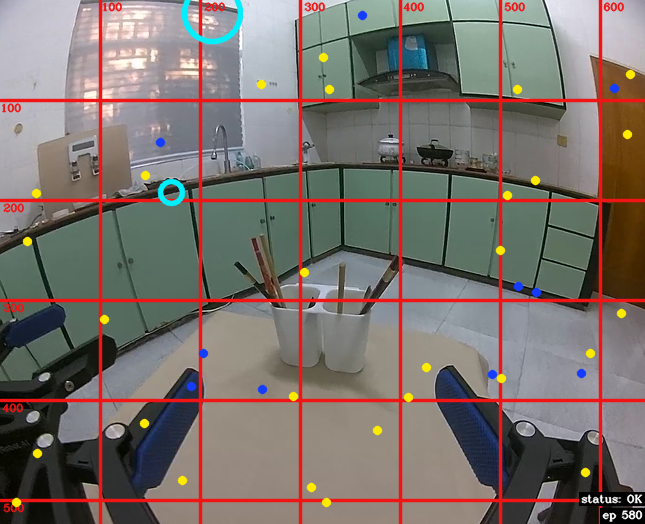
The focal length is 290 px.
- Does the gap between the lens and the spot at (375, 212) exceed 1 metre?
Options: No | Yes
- Yes
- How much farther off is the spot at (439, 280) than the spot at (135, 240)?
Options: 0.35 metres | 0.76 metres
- 0.76 metres
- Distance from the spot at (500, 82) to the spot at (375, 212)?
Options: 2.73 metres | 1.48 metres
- 1.48 metres
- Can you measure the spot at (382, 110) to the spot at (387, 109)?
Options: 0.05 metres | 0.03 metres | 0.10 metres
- 0.05 metres
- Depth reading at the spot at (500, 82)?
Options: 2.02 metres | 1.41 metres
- 1.41 metres
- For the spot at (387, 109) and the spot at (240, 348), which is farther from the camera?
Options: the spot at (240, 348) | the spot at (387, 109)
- the spot at (387, 109)
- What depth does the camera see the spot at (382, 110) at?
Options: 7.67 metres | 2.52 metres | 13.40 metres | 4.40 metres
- 2.52 metres
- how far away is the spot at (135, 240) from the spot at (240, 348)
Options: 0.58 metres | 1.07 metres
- 1.07 metres
